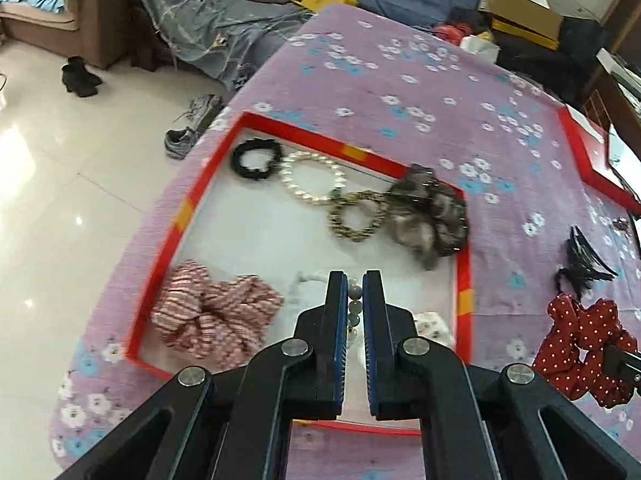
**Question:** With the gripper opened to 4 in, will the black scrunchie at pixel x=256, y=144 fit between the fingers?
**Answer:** yes

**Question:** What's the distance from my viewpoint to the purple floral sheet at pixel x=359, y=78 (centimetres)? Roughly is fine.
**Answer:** around 49 cm

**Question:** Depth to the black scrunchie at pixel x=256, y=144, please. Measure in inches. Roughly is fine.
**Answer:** around 13 in

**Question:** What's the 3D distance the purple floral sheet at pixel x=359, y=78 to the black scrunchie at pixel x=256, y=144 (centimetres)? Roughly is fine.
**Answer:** around 23 cm

